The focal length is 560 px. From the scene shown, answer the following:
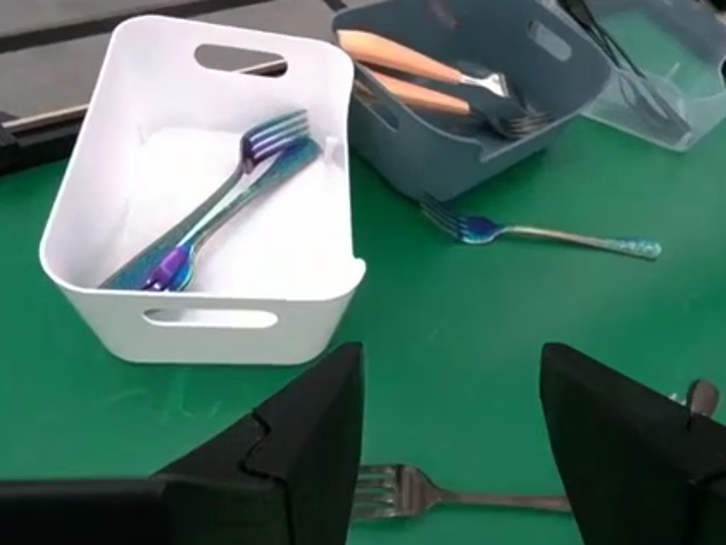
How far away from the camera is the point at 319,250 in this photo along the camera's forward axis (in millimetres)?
353

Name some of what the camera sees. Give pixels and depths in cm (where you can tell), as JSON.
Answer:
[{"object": "blue-purple fork", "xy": [169, 268], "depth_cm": 30.2}, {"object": "loose blue-handled fork", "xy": [544, 233], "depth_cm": 41.0}, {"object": "clear bin", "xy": [669, 76]}, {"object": "grey-blue bin", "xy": [554, 95], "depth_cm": 45.9}]

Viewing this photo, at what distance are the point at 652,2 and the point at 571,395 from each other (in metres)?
0.65

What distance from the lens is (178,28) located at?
1.128 feet

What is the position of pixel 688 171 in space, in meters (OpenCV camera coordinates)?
(0.304, -0.094, 0.497)

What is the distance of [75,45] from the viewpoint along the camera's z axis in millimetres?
1665

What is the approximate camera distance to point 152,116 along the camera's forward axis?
0.37 metres

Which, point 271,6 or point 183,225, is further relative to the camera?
point 271,6

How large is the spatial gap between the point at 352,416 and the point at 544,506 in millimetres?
250

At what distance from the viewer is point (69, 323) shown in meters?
0.31

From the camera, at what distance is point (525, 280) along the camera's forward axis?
0.39 metres

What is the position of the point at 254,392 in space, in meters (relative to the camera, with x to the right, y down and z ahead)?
(-0.058, 0.065, 0.308)

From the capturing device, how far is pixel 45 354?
300mm

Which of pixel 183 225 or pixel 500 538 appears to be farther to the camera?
pixel 183 225

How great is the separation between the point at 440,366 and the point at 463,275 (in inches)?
2.90

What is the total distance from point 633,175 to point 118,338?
42.8 centimetres

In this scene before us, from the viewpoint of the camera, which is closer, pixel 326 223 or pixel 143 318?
pixel 143 318

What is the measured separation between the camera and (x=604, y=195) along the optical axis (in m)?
0.46
